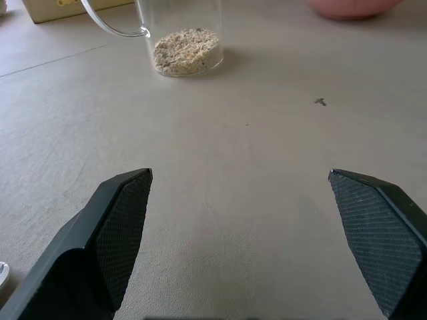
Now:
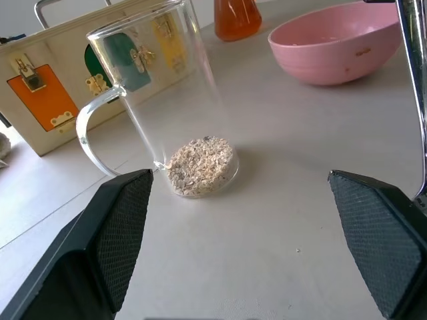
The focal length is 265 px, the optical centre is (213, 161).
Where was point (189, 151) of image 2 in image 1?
[179, 36]
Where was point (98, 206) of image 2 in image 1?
on the gripper
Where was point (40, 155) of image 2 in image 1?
[35, 22]
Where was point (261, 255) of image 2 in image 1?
[214, 122]
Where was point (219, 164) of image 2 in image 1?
[202, 49]
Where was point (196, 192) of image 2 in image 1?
[174, 70]
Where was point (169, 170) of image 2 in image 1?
[154, 48]
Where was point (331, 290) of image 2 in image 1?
[262, 152]
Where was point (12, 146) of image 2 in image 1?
[7, 10]
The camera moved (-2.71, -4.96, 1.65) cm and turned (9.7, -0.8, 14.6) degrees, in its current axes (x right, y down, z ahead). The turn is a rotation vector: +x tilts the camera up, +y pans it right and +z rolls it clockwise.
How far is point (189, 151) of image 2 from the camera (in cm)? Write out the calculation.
Same point in image 1: (179, 36)
Lens distortion: small
Without the rotation = (179, 36) rotated by (-9.7, 0.8, -14.6) degrees = (162, 98)
Disparity in y = 98 − 151 = -53 px
Pixels from centre = 98 − 161 = -63 px
Depth = (focal length × move down − pixels from centre × move ahead) / disparity = (265 × (-4.96) − (-63) × 1.65) / (-53) = (-1314.4 − (-103.95)) / (-53) = -1210.45 / (-53) = 22.8 cm
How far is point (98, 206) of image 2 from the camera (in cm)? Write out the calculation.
Same point in image 1: it moves with the camera, so can't triangulate
Depth by eye ≈ 6.9 cm
